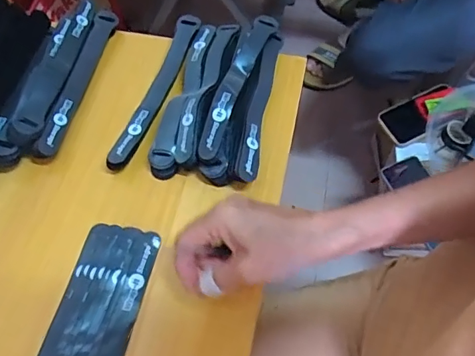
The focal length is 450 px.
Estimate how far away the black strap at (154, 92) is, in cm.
48.4
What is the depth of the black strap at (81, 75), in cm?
49.6
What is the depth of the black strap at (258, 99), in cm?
47.4
